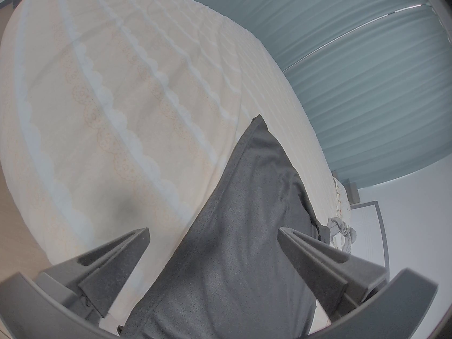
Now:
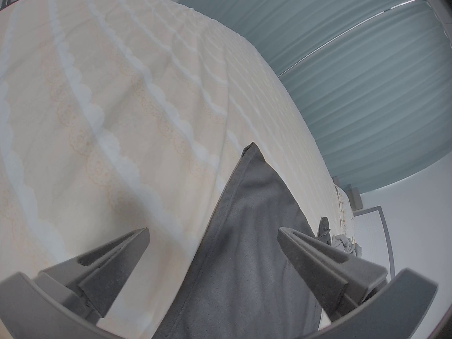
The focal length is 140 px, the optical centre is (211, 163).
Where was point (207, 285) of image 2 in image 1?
[233, 197]
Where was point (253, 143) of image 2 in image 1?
[259, 115]
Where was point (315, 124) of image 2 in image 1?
[316, 118]
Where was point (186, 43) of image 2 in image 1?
[208, 38]
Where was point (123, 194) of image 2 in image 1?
[182, 126]
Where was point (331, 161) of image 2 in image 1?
[330, 155]
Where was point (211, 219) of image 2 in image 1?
[234, 156]
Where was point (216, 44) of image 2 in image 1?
[229, 40]
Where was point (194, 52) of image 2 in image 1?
[215, 46]
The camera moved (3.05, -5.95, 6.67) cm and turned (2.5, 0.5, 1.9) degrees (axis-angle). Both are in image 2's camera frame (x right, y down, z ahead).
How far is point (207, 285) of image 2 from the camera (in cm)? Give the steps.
Same point in image 1: (233, 197)
Lens distortion: too large to triangulate
Depth ≈ 9.9 cm
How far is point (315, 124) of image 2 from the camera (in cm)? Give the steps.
Same point in image 1: (316, 118)
Lens distortion: too large to triangulate
Depth ≈ 120.8 cm
